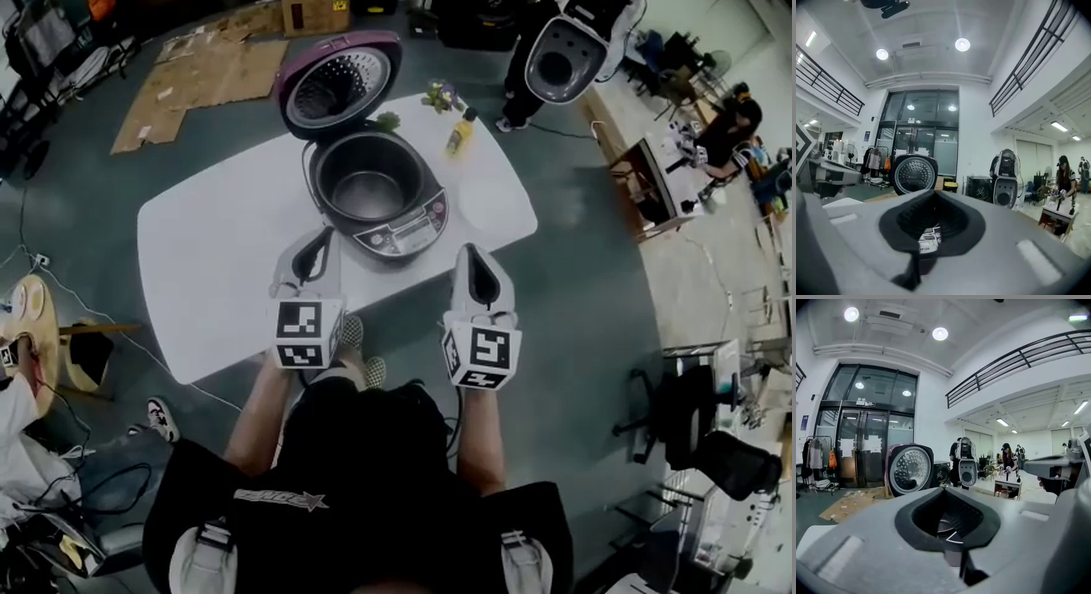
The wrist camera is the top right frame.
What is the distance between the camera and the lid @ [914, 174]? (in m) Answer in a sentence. From the lens, the lid @ [914, 174] is about 0.47 m away.
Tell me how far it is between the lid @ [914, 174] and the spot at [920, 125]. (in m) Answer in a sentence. In the real scene, the lid @ [914, 174] and the spot at [920, 125] are separated by 3.03 m, point to point.
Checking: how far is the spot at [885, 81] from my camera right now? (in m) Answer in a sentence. The camera's distance to the spot at [885, 81] comes out to 3.03 m.
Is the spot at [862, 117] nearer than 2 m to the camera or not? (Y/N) N
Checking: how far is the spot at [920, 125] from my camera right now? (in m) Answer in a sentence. The spot at [920, 125] sits 3.22 m from the camera.
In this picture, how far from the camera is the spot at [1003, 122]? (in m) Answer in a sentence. In camera coordinates, the spot at [1003, 122] has a depth of 2.22 m.
